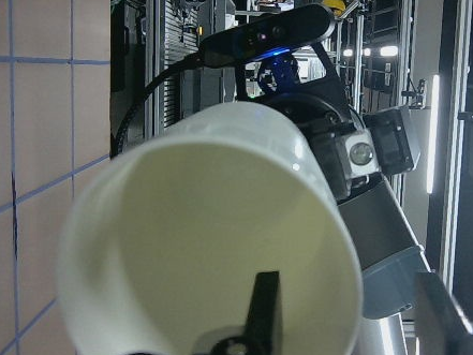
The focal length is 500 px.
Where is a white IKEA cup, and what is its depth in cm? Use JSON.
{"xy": [222, 201], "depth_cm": 19.4}
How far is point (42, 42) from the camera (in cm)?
90.7
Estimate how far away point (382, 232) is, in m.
0.37
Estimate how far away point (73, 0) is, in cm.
103.6
